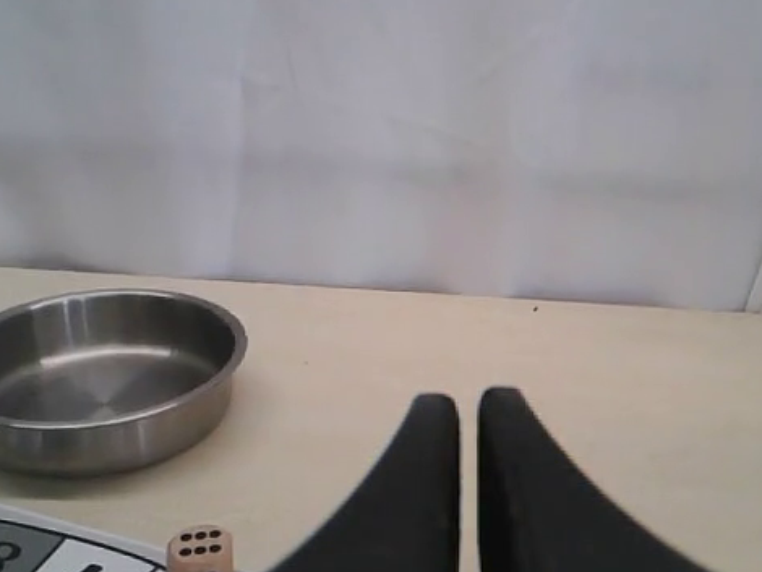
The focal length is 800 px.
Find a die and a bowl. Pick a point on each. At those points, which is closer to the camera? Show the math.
Die: pixel (201, 571), depth: about 36.8 cm
Bowl: pixel (98, 383), depth: about 54.8 cm
Comparison: 36.8 < 54.8
Closer: die
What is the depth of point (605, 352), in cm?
64.9
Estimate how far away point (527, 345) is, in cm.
65.1
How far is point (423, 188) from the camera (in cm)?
69.5
